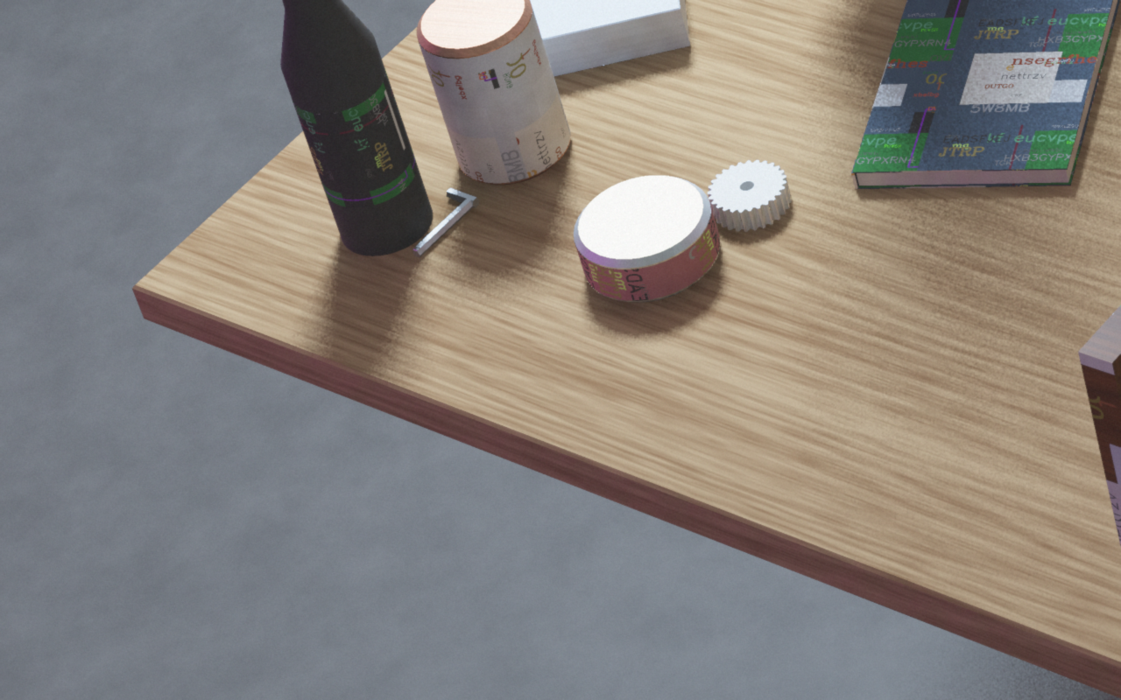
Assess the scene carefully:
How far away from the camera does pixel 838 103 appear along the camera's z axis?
272.5cm

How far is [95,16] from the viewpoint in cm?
426.9

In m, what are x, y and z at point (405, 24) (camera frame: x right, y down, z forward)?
(-0.146, -0.309, 4.133)

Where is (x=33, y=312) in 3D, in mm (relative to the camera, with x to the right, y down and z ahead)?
(-475, -34, 3934)

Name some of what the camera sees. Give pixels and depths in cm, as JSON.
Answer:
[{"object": "gear", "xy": [749, 195], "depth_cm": 265.1}]

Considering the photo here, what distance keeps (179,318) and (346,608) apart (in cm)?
82.9

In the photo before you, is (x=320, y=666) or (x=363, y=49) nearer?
(x=363, y=49)

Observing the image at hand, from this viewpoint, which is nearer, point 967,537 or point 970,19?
point 967,537

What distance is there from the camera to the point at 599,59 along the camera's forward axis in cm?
280.9

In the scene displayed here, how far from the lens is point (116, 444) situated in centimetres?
376.5

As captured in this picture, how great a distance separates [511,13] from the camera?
2.689 metres

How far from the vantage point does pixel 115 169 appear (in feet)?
13.350

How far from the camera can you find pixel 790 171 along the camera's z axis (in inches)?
105.73

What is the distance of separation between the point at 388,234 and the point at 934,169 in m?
0.343

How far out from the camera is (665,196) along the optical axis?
8.659ft

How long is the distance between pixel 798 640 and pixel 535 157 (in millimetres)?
768

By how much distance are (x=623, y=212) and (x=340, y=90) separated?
18.7 cm

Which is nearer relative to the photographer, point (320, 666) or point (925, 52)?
point (925, 52)
